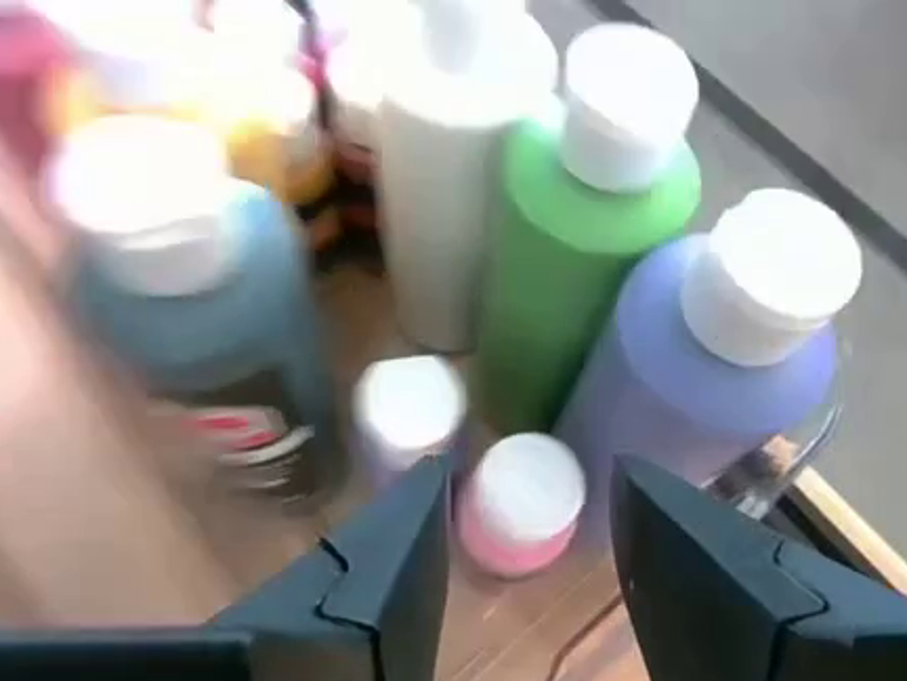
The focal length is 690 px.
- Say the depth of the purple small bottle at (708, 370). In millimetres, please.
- Roughly 141 mm from the viewpoint.
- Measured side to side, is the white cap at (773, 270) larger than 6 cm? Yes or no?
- no
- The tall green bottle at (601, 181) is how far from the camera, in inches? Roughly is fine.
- 6 in or so.
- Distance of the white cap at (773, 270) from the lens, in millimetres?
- The white cap at (773, 270) sits about 122 mm away.
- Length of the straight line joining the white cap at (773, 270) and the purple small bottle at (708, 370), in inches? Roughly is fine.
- About 1 in.
